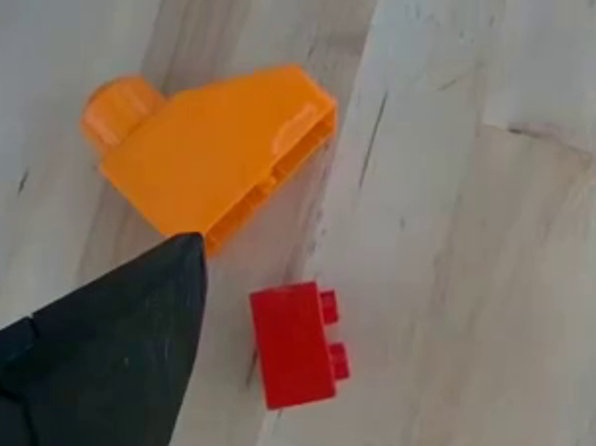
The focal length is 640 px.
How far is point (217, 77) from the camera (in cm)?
22.6
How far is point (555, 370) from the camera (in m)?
0.207
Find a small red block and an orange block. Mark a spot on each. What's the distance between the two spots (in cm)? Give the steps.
Small red block: at (299, 342), depth: about 17.7 cm
Orange block: at (211, 146), depth: about 18.7 cm
Offset across the image: about 6.1 cm
Depth offset = 18.7 - 17.7 = 1.0 cm
Distance = sqrt(offset across the image^2 + depth offset^2) = sqrt(6.1^2 + 1.0^2) = 6.2 cm
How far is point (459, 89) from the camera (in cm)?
22.9
